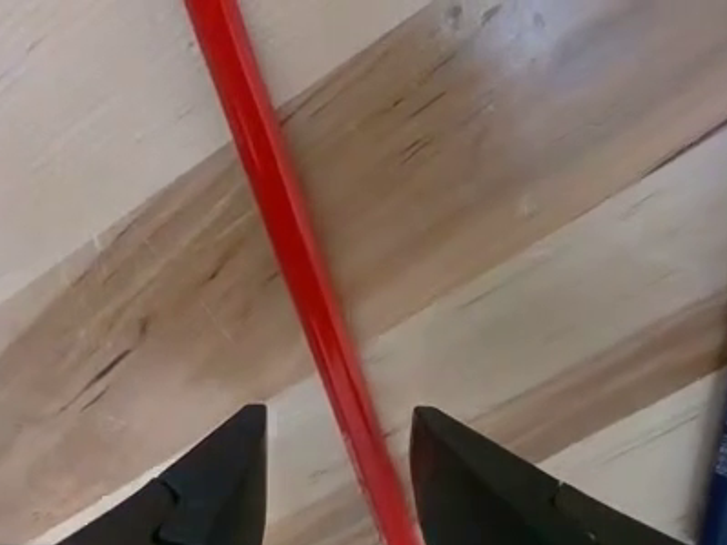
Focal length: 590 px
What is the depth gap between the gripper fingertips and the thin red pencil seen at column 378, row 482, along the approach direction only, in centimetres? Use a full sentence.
In the pointing direction, the distance still to close between the jaws and the thin red pencil seen at column 378, row 482 is 0.8 cm.
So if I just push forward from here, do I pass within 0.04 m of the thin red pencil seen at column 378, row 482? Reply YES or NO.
YES.
